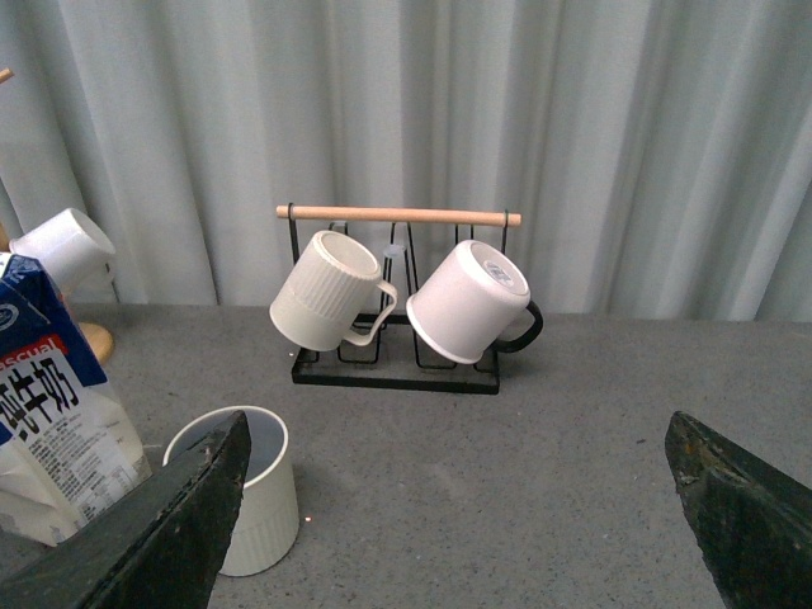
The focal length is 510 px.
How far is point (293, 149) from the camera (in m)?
0.587
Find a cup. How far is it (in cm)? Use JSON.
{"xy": [334, 278], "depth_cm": 46.3}
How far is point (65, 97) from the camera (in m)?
0.574
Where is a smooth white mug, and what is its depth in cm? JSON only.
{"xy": [477, 291], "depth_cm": 44.6}
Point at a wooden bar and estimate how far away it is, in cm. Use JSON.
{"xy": [302, 212], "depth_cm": 52.0}
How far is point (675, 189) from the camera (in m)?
0.620
